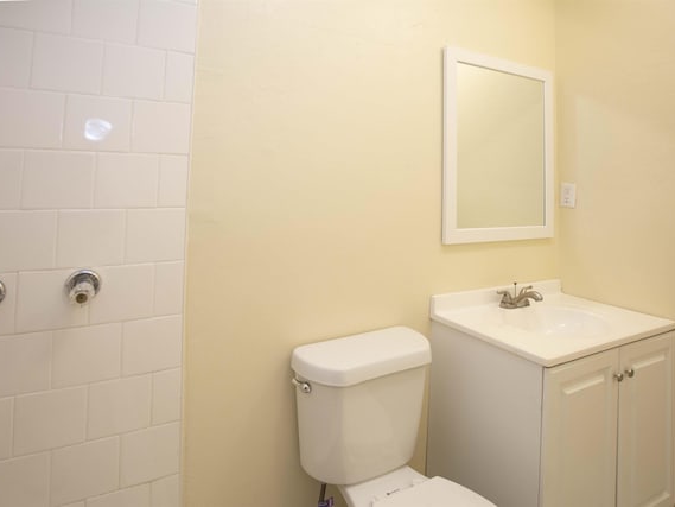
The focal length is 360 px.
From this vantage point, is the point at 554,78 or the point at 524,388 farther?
the point at 554,78

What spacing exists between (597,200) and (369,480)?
150 cm

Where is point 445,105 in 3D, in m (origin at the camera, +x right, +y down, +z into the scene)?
(0.43, -0.59, 1.45)

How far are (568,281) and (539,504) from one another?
3.47 feet

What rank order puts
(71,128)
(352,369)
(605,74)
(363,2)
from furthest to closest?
(605,74) > (363,2) > (352,369) > (71,128)

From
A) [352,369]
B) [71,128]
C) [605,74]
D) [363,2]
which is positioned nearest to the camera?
[71,128]

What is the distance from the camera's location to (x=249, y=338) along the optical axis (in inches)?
45.2

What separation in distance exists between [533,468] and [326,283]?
0.84 m

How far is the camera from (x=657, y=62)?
4.71 ft

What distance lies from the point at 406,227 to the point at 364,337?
456 millimetres

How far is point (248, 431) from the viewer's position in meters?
1.16

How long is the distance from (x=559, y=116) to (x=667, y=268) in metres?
0.81

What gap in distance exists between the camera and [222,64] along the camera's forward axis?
108 centimetres

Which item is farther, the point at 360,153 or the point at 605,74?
the point at 605,74

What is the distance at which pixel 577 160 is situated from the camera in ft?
5.58

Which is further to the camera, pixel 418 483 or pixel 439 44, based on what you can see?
pixel 439 44

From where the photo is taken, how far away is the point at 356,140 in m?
1.30

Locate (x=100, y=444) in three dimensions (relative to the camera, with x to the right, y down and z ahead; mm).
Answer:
(-593, 477, 886)

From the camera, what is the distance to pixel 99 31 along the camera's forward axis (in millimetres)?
847

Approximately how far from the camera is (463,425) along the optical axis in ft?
4.39

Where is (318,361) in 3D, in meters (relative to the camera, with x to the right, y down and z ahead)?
(-0.06, 0.33, 1.10)

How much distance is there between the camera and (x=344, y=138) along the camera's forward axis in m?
1.28

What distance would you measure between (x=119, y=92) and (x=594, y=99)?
1.85 m
